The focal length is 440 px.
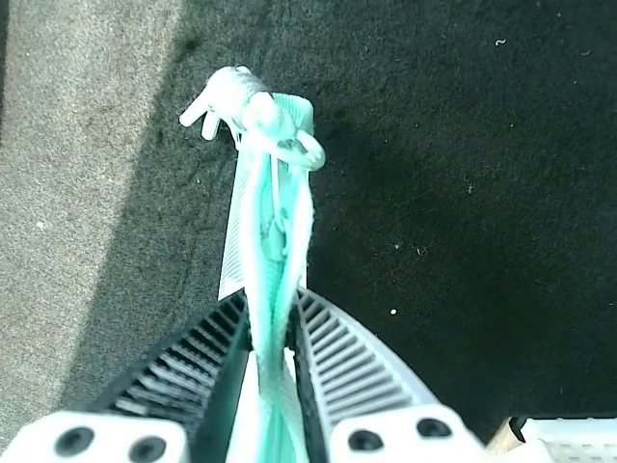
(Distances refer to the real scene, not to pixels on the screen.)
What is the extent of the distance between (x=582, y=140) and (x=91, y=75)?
25.5 cm

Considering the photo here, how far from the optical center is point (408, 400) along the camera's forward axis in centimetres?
8.4

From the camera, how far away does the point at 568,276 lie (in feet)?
0.746

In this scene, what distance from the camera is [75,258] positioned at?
0.888ft

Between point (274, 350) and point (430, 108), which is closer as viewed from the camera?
point (274, 350)

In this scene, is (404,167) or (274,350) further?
(404,167)

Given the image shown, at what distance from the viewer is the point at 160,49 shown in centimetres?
23.1

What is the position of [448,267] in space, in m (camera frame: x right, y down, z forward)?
(0.080, 0.023, 0.234)

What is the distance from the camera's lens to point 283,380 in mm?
120

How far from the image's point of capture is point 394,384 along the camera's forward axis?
0.291ft

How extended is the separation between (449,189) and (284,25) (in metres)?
0.117

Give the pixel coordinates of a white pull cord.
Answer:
(237, 101)

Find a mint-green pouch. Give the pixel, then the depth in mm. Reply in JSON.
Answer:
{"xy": [275, 222], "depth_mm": 127}

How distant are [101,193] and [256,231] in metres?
0.173

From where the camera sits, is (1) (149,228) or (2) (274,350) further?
(1) (149,228)

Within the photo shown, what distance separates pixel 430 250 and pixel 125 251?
17.6 centimetres

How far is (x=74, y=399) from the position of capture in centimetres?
28.8

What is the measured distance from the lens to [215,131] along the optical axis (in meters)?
0.233

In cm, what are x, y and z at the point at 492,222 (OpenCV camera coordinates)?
(10.0, -0.1, 22.7)
